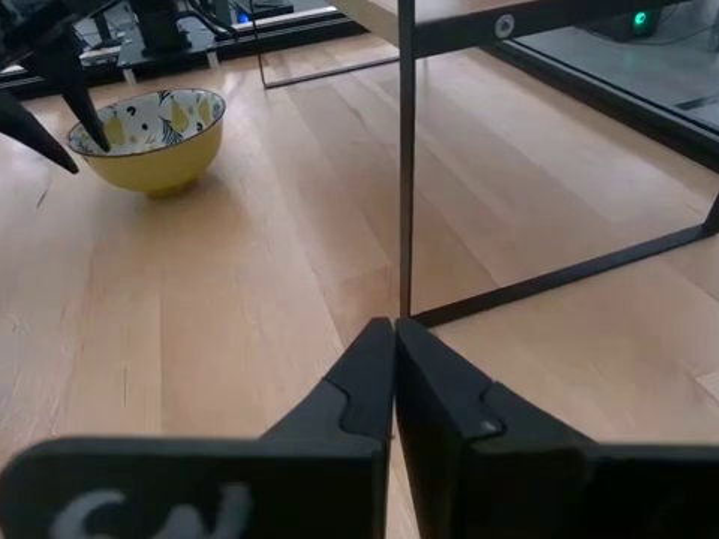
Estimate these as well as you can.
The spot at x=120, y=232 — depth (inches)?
14 inches
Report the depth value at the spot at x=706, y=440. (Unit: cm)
19 centimetres
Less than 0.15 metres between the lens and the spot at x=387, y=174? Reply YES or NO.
NO
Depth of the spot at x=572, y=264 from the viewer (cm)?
28 centimetres
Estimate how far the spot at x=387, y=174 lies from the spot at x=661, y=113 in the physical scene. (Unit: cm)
22 centimetres
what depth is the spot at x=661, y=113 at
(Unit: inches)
15 inches
